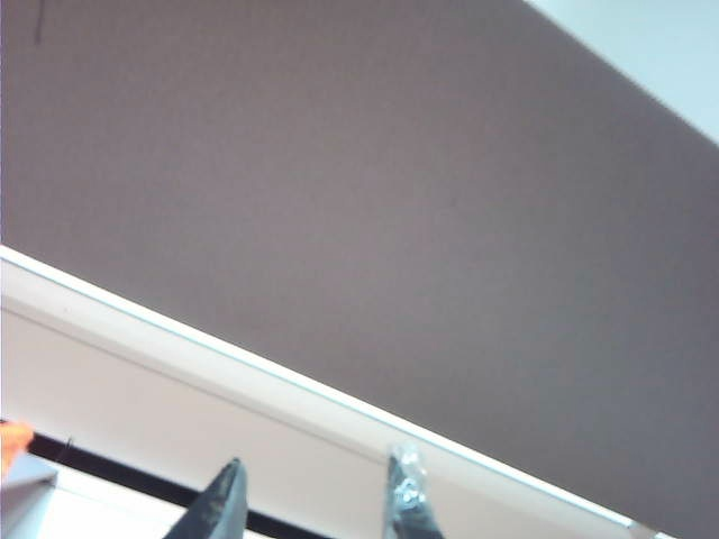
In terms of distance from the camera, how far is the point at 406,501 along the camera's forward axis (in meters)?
0.087

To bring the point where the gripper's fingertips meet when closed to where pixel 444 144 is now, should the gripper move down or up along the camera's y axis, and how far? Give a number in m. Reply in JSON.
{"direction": "up", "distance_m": 0.117}

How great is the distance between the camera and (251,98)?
0.316 meters

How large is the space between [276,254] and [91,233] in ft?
0.444

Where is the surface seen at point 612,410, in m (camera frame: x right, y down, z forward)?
(0.219, 0.126, 0.455)

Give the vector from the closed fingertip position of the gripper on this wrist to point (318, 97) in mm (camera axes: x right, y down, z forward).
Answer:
(-20, -142, 219)

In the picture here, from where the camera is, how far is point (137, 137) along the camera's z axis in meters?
0.334

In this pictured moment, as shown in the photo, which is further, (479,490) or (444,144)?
(479,490)

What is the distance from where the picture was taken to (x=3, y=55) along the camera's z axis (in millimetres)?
307

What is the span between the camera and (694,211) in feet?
1.138

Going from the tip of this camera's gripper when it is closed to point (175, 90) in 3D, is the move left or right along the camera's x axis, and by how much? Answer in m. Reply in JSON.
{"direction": "left", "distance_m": 0.108}

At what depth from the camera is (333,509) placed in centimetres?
39.3

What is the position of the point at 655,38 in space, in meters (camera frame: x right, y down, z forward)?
(0.165, -0.130, 0.291)

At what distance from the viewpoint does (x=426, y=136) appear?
0.325 meters

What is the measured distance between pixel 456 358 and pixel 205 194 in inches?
9.38

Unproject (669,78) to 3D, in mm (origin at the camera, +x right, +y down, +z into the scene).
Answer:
(179, -112, 302)

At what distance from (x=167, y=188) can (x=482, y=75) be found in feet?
0.718

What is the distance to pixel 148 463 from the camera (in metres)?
0.345

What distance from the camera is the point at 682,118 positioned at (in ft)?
1.029

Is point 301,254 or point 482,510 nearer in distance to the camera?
point 301,254

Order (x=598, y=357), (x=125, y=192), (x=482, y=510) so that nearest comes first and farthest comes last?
(x=125, y=192) → (x=598, y=357) → (x=482, y=510)

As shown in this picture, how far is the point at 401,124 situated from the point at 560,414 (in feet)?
0.993

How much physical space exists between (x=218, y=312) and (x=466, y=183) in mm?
220

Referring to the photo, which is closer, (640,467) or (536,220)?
(536,220)

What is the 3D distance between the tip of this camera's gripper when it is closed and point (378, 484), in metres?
0.367

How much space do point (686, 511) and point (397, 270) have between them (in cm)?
42.8

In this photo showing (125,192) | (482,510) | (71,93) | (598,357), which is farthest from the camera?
(482,510)
